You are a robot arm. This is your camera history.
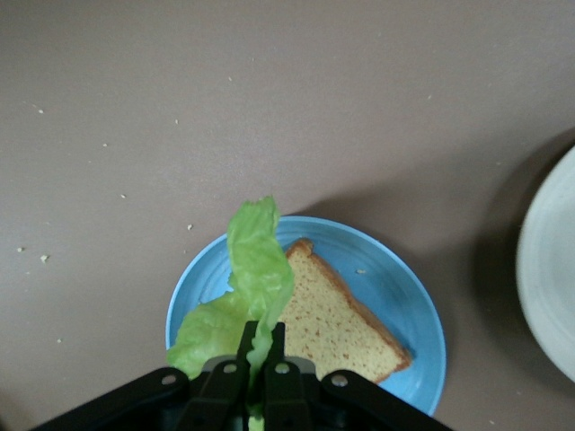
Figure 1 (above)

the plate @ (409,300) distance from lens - 0.237 m.
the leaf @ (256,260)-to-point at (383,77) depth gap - 0.072 m.
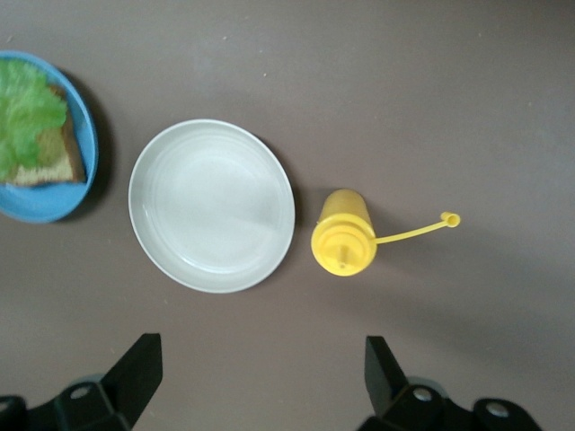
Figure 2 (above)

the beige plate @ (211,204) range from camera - 0.410 m.
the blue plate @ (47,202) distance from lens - 0.447 m.
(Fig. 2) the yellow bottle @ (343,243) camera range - 0.242 m.
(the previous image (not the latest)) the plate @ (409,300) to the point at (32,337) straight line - 0.339 m.
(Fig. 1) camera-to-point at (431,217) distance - 0.242 m.
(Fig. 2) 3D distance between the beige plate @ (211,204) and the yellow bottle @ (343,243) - 0.215 m.
